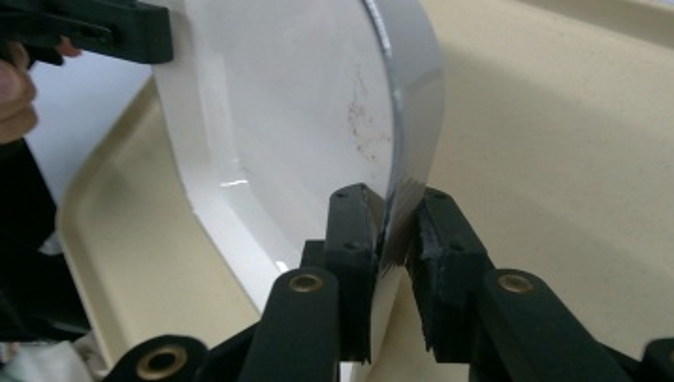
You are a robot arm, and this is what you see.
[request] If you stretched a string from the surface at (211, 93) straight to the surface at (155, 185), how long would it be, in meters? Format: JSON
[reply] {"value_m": 0.099}
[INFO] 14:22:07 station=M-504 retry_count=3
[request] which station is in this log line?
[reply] M-504
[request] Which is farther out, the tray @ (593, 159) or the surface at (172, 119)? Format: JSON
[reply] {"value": "surface at (172, 119)"}
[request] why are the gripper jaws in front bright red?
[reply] they're not red, they're black
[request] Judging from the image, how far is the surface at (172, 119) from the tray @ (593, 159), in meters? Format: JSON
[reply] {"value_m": 0.179}
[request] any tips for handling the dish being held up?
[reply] Keep a firm, even grip on its rim and move it slowly so it doesn't slip.
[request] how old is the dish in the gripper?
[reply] can't tell from a photo
